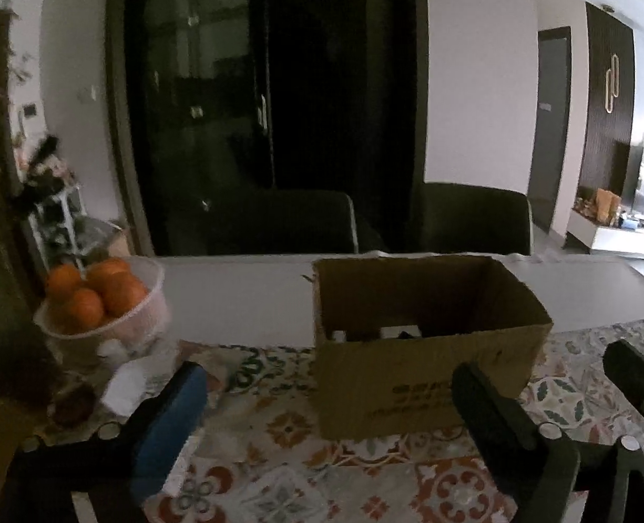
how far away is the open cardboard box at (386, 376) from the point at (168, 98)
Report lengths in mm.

approximately 1658 mm

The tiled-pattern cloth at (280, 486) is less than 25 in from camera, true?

yes

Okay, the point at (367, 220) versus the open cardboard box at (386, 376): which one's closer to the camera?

the open cardboard box at (386, 376)

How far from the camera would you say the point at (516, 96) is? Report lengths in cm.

approximately 120.8 cm

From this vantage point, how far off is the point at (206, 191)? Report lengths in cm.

approximately 160.4 cm

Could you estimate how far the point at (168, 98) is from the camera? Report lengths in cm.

approximately 135.5 cm

